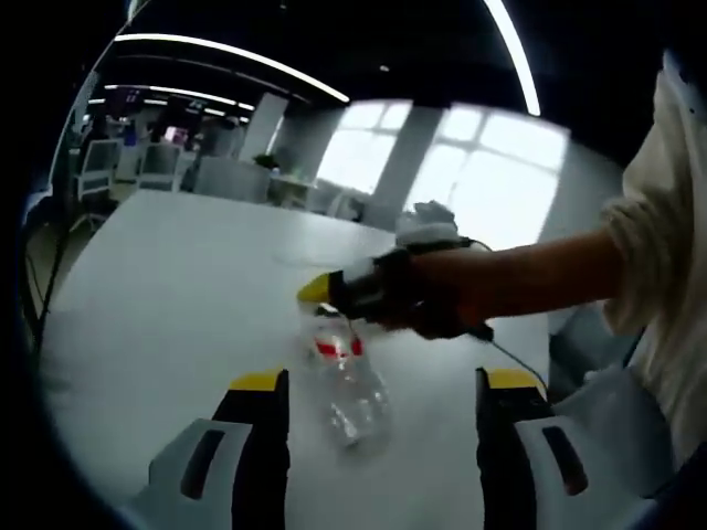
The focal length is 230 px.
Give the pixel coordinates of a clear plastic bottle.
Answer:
[348,389]

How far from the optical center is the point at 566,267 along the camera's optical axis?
0.143m

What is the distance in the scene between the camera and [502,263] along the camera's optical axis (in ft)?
0.573

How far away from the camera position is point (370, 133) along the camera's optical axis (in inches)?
138.24

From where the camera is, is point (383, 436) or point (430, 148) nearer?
point (383, 436)

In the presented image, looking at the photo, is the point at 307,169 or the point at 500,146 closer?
the point at 500,146

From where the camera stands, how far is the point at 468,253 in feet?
0.640

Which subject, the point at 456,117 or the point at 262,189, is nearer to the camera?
the point at 262,189

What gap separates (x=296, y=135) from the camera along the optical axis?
501.0cm

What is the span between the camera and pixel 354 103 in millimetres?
3785

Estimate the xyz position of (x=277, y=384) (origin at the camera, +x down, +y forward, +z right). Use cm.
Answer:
(5.0, 8.9, -4.4)

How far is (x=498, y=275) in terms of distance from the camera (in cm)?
17.4

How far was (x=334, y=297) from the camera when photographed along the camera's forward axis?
0.766 feet

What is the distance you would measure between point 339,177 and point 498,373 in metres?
4.243

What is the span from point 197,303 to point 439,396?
34.8 centimetres

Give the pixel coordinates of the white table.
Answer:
(166, 287)

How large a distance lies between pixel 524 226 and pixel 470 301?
2.516m

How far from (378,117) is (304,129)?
2426 millimetres

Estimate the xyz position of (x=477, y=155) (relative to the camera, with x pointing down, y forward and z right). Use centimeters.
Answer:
(-144.4, 243.6, 125.1)

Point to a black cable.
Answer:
[518,360]
